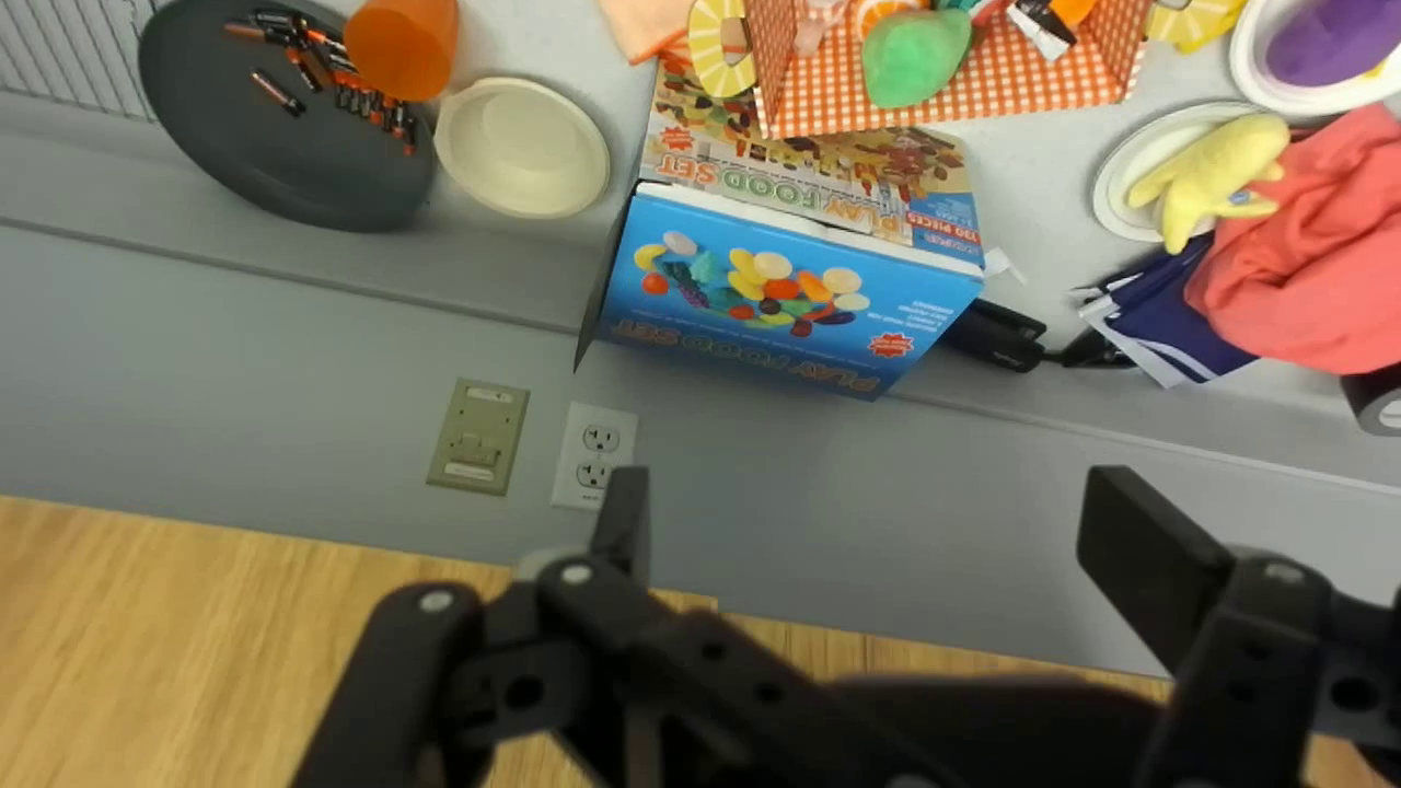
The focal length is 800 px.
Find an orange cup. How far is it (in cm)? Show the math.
Pixel: (401, 31)
Edges: (347, 50), (455, 50)
Span in the image = 455 - 347 = 108 px
Real span ≈ 7.9 cm
Depth = focal length × real span / span in the image = 800 × 7.9 / 108 = 58.5 cm
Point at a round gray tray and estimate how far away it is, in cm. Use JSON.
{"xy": [319, 167], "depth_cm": 78.3}
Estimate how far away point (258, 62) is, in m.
0.696
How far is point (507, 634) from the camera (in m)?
0.111
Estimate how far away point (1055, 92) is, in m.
0.579
